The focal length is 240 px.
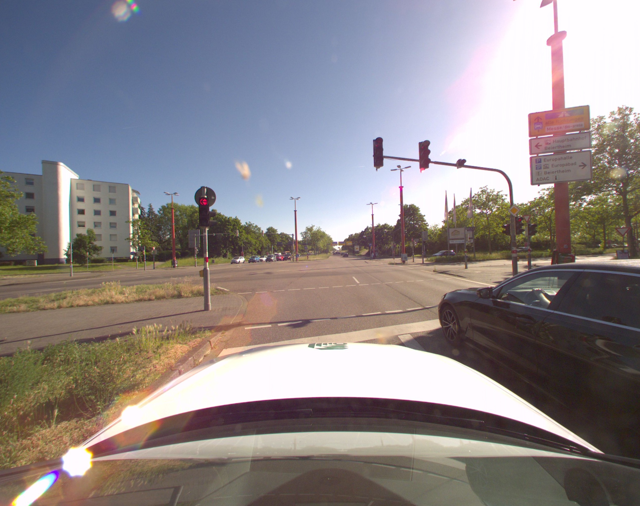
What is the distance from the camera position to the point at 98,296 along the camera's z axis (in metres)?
8.75

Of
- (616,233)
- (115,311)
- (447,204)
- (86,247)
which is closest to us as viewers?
(115,311)

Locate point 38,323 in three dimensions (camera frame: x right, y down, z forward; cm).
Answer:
(-716, 178, 599)

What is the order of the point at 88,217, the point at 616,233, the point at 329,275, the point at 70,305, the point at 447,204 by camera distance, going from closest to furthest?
the point at 70,305, the point at 329,275, the point at 616,233, the point at 447,204, the point at 88,217

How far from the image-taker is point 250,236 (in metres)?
77.6

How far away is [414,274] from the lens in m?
15.9

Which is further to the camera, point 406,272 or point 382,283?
point 406,272

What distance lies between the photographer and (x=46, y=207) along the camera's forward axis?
47.2m

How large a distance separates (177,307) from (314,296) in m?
4.38

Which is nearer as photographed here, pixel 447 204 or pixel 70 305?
pixel 70 305

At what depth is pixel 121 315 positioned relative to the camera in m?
6.53

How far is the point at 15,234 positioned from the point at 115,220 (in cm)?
2076

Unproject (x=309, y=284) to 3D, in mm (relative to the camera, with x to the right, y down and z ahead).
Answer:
(-769, 1627, 11960)

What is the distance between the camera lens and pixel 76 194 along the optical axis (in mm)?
52465

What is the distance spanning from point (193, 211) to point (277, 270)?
6844 centimetres

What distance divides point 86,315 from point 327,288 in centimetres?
798

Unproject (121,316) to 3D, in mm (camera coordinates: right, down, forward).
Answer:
(-5450, 1714, 6427)

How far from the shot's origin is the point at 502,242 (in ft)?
236

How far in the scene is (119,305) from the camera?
26.8 ft

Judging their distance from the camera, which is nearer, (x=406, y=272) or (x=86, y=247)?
(x=406, y=272)

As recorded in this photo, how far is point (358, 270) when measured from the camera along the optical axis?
20.8 metres

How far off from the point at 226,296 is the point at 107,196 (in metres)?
66.8

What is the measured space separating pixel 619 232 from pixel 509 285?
2670 centimetres
